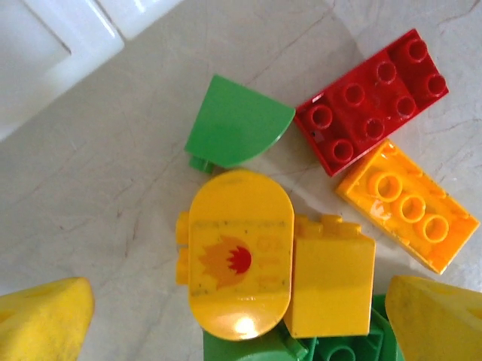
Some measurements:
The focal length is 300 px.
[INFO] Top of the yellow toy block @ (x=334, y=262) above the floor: 1.2 inches
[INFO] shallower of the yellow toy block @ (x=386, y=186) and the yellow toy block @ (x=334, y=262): the yellow toy block @ (x=334, y=262)
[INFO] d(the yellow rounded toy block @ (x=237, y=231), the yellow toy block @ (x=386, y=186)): 3.0 inches
